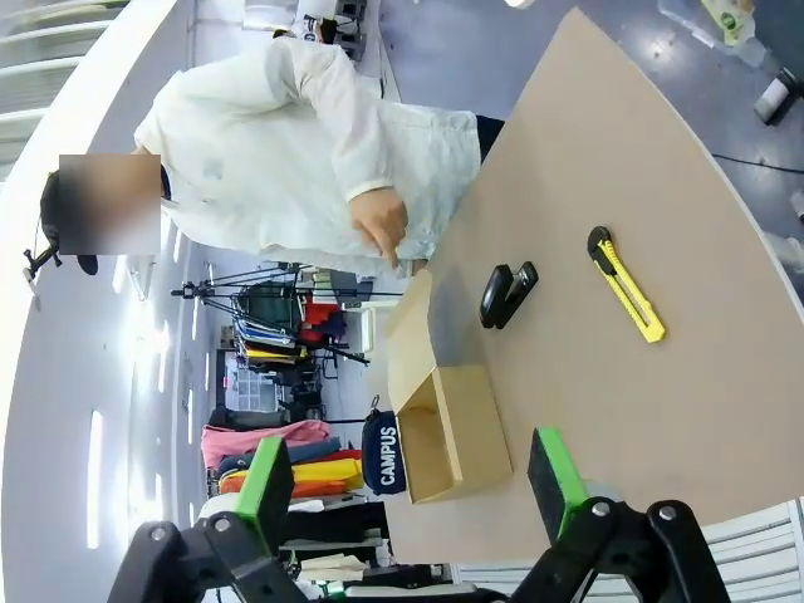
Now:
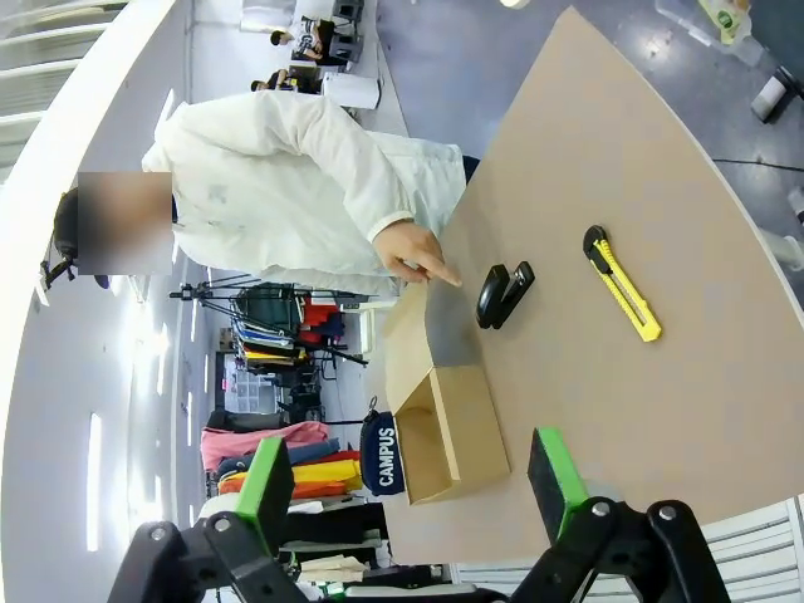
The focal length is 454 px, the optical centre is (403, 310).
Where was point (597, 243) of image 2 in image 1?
[601, 243]
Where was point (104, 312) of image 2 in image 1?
[105, 310]
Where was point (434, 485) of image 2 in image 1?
[435, 484]
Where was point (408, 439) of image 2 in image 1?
[410, 438]
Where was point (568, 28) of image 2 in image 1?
[573, 28]
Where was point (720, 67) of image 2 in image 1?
[723, 68]
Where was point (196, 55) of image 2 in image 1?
[198, 54]
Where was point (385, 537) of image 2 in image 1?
[385, 536]
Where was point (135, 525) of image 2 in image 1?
[135, 525]
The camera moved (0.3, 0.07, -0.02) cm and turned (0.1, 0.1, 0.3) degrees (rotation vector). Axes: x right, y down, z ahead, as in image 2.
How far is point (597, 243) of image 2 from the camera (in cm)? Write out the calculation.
In image 1: (601, 243)
Lens distortion: too large to triangulate
Estimated depth ≈ 45.5 cm
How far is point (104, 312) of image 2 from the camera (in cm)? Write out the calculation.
In image 1: (105, 310)
Lens distortion: too large to triangulate
Estimated depth ≈ 353.3 cm
